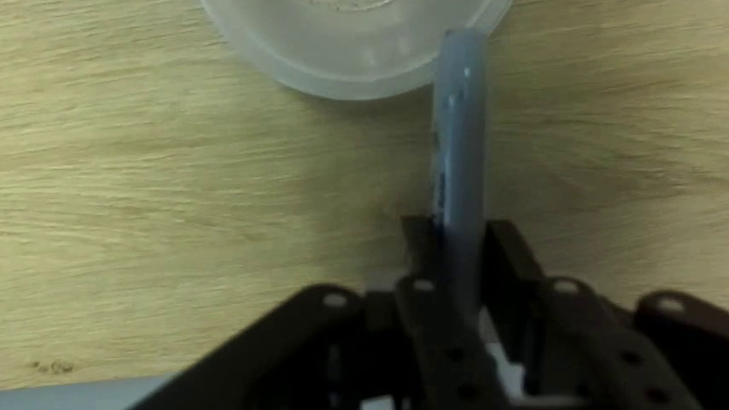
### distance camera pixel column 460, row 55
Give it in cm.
16.1 cm

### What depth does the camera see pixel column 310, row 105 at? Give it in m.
0.315 m

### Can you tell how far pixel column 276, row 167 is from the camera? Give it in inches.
13.1 in

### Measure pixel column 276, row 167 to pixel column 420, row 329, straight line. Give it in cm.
23.6 cm

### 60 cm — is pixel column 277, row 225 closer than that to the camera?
yes

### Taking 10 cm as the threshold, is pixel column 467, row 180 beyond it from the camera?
yes

